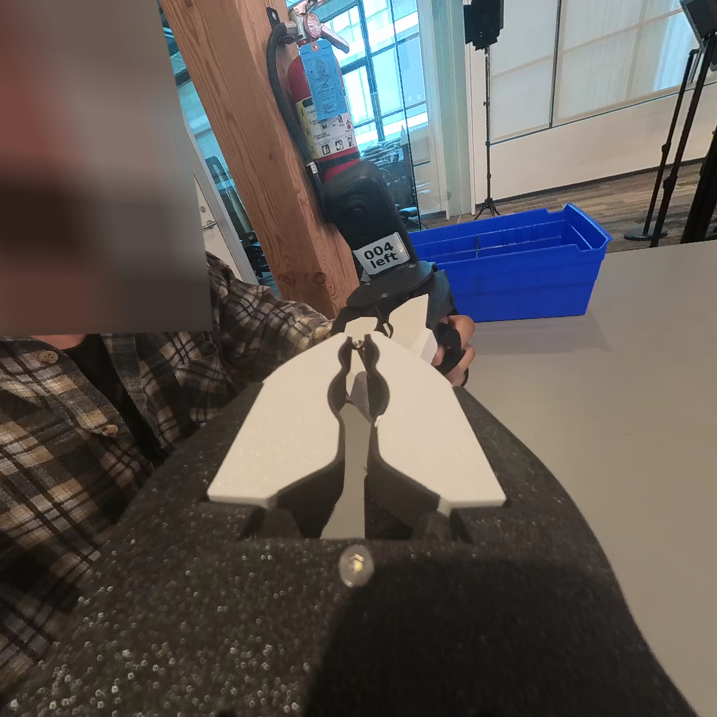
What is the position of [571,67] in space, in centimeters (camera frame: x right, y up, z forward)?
(241.1, 329.8, 340.4)

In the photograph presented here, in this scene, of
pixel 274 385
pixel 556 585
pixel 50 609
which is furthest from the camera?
pixel 50 609

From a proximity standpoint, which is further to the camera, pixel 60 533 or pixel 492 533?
pixel 60 533

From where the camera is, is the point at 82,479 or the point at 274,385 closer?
the point at 274,385

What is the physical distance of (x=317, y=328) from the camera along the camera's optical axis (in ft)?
1.283

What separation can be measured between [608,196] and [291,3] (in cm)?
404.4

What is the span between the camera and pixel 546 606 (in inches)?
1.78

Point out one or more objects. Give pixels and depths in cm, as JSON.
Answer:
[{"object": "wooden post", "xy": [240, 136], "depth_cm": 63.5}, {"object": "blue plastic bin", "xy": [516, 271], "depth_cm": 38.9}, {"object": "red fire extinguisher", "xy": [322, 97], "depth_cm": 56.9}]

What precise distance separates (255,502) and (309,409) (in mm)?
29

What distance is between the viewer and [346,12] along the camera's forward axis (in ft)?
11.845

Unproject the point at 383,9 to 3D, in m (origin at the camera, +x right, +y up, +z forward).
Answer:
(0.291, 4.028, 3.472)

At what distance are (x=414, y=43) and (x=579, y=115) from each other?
84.08 inches

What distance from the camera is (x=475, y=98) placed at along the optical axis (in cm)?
365.8

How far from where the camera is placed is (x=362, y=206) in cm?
21.3

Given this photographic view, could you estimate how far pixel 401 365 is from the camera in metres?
0.105

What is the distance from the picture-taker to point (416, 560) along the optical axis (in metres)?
0.050

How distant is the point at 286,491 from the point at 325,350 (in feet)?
0.188

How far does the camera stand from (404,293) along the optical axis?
21.6cm
